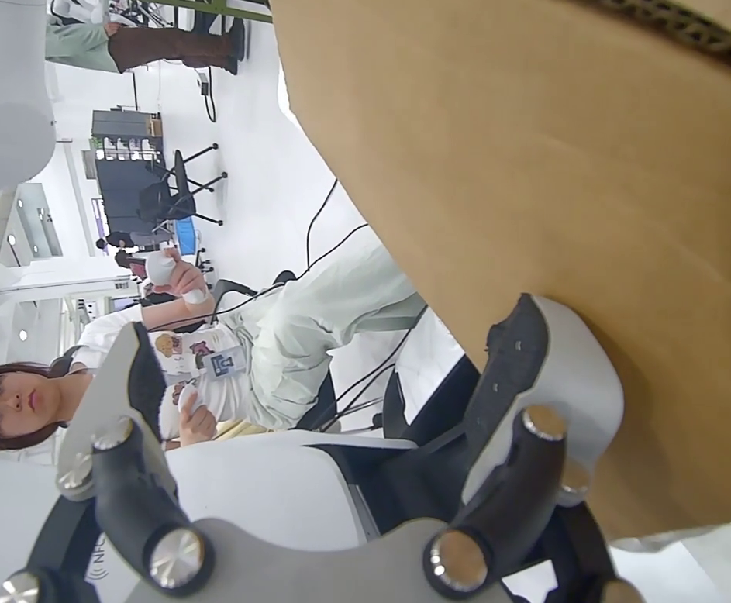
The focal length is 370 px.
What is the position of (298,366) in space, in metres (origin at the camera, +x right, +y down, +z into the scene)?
(-0.162, 0.151, 0.846)

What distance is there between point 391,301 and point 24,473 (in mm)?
654

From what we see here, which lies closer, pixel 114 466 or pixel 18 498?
pixel 114 466

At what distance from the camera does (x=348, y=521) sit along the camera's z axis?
1.178ft

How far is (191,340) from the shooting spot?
903 mm

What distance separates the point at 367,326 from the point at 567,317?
71.9 cm

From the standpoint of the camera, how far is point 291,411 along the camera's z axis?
90.1 cm

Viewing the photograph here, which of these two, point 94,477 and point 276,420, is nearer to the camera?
point 94,477

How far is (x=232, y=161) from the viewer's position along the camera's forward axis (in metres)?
3.030

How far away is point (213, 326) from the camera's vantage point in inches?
37.42

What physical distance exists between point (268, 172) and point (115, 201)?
2.110 metres

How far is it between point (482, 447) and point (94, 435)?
0.087 meters

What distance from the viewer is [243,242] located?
3008 mm

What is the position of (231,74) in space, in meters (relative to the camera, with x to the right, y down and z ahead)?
(-1.033, -1.739, 2.697)

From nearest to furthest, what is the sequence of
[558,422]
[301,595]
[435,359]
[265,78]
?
1. [301,595]
2. [558,422]
3. [435,359]
4. [265,78]

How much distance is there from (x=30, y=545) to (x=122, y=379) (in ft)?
0.862

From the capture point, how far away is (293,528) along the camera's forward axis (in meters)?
0.321

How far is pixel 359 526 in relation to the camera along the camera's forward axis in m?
0.364

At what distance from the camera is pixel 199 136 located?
11.608 feet

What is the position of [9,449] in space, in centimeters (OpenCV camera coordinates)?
(-81.7, 34.1, 73.3)

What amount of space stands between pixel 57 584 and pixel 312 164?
1.944 metres

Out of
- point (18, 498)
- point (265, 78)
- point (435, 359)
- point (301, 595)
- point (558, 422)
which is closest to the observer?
point (301, 595)

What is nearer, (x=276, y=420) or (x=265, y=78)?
(x=276, y=420)
